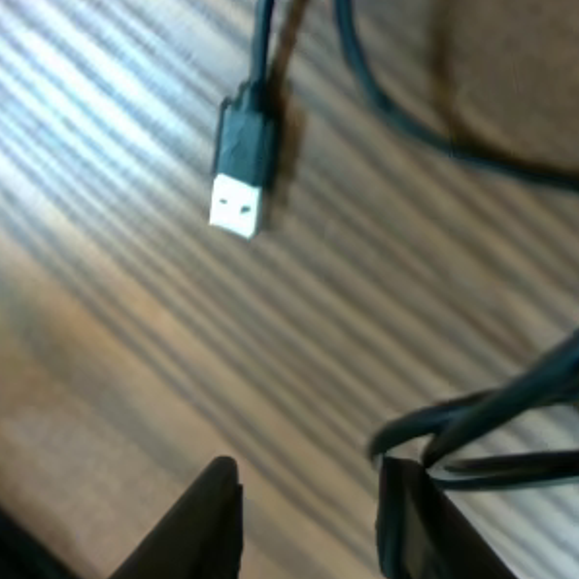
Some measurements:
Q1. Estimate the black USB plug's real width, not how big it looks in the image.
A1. 0.014 metres

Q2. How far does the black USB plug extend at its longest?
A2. 0.034 metres

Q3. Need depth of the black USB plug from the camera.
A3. 0.140 metres

